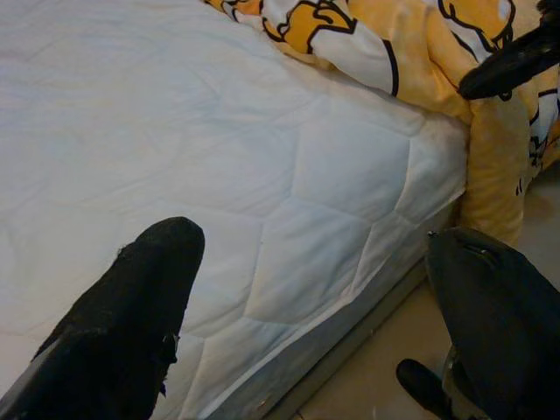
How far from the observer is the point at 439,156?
1.310 ft

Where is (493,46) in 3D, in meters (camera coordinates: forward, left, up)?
(0.412, -0.244, 0.191)

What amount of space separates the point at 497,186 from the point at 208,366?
0.394m

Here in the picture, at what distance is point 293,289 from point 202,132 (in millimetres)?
187

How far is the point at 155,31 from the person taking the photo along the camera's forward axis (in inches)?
19.25

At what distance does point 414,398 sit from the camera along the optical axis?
779 mm

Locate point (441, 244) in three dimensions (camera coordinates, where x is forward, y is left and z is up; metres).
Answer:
(0.096, -0.042, -0.009)

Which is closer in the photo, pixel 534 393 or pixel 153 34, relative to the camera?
pixel 534 393

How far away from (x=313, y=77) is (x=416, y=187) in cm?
16.9

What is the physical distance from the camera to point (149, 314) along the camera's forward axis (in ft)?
0.226

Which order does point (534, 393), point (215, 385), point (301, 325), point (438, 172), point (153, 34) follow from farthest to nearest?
point (153, 34) → point (438, 172) → point (301, 325) → point (215, 385) → point (534, 393)

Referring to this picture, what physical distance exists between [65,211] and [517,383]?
0.368 m

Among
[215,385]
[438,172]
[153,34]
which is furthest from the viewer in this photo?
[153,34]

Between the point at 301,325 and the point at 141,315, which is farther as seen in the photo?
the point at 301,325

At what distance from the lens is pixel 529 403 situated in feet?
0.211

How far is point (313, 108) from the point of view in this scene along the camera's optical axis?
1.268ft

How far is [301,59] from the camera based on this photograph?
41.5cm

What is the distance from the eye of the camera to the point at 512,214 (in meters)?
0.494

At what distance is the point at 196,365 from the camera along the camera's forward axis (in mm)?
296

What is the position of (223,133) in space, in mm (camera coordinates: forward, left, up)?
(376, 61, 83)

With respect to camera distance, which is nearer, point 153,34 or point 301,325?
point 301,325

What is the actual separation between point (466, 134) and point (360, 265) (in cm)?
20.7

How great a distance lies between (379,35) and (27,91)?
1.386 feet
